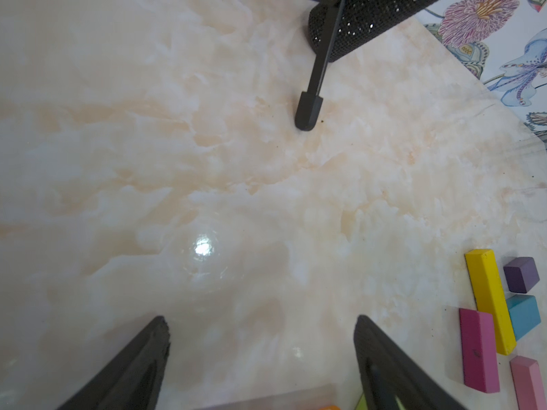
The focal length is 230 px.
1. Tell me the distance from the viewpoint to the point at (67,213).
85 mm
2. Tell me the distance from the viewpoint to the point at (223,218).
119 mm
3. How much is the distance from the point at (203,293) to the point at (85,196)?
63 mm
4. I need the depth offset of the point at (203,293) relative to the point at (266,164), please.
-30 mm
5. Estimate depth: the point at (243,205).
125 mm
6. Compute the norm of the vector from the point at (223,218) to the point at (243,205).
13 mm
